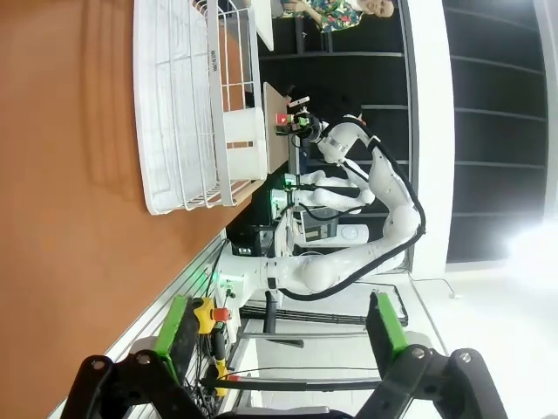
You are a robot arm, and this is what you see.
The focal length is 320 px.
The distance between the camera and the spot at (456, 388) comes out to 10.0 centimetres.
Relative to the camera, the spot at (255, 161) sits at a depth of 67.0 centimetres.
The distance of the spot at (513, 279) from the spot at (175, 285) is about 525.6 centimetres.
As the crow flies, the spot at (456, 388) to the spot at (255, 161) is 61.1 centimetres.
